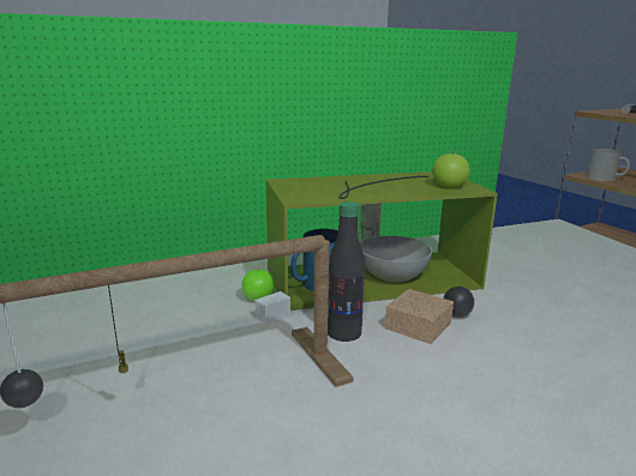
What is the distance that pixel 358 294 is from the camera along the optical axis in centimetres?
83.4

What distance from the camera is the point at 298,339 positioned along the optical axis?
846 millimetres

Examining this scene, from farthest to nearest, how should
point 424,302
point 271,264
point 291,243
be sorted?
point 271,264, point 424,302, point 291,243

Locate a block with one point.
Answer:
(273, 307)

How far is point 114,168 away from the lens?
1.299 meters

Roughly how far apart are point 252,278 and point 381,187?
308mm

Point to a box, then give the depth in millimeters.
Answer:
(419, 315), 851 millimeters

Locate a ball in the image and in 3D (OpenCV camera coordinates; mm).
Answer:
(21,389), at (-346, 176, 601)

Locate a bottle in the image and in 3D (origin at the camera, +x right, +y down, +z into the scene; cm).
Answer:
(346,278), at (4.5, 6.5, 81.7)

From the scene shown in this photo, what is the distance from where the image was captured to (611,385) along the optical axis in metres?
0.750

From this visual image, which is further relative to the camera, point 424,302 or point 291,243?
point 424,302

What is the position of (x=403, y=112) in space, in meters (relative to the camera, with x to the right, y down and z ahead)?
(0.258, -0.379, 1.544)

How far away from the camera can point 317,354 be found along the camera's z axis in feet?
2.619

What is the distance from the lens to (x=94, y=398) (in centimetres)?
71.2

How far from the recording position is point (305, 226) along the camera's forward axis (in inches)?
60.93

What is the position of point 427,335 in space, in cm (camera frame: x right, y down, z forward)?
(18.3, 16.2, 84.9)

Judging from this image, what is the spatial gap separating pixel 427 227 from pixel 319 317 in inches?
40.28

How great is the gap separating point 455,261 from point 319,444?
636mm

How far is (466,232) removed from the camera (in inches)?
43.16

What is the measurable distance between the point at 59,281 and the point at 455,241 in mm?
819

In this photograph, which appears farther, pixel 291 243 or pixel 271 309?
pixel 271 309
